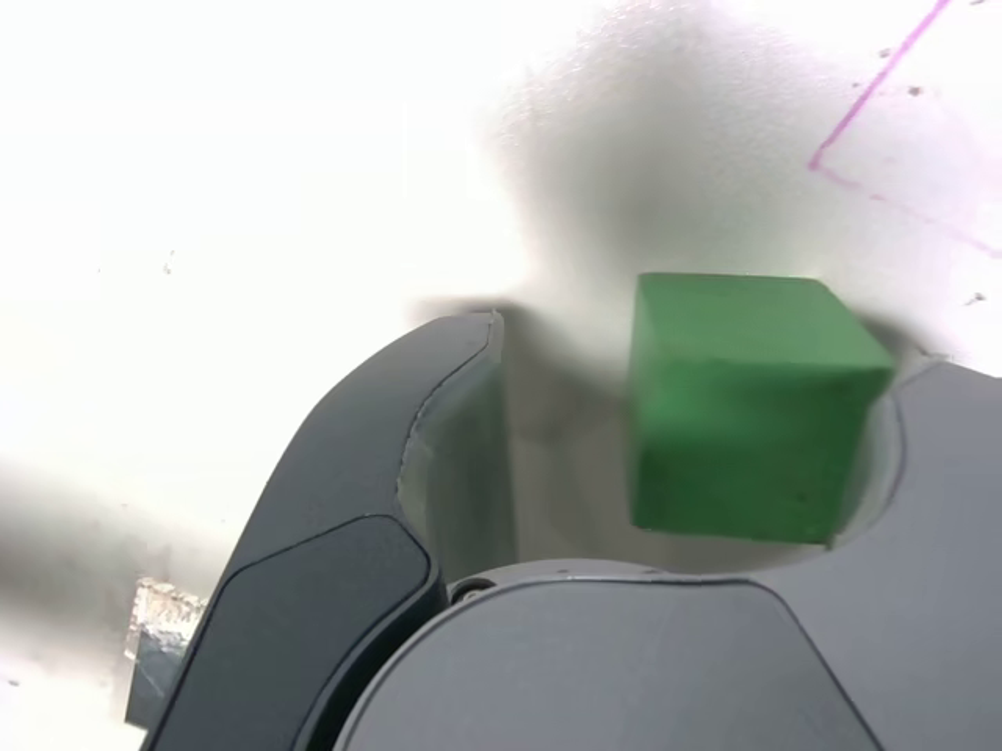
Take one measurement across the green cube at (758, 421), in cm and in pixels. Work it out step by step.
Physical size: about 5.6 cm
Edges: (749, 541), (770, 277)
Size in the image = sqrt((770 - 749)^2 + (541 - 277)^2) = 265 px
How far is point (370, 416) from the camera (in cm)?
9.1
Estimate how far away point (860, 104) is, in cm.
11.5
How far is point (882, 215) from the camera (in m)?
0.12
